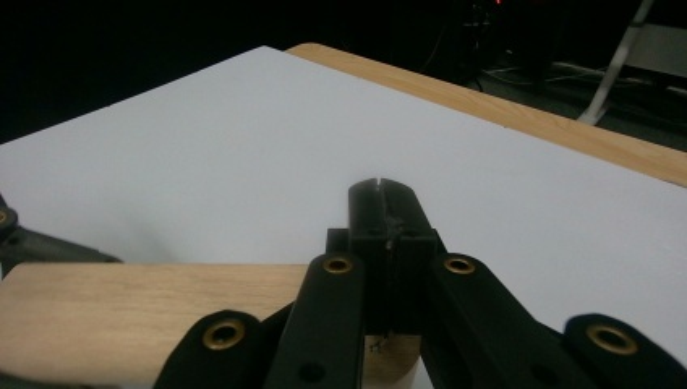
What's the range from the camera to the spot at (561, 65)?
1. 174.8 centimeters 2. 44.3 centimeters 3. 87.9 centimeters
1
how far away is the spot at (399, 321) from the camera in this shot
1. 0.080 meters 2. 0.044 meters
1
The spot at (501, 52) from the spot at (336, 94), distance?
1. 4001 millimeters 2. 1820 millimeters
2
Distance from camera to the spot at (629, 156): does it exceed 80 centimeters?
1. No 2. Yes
1
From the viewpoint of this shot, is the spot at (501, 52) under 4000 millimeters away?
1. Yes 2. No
1
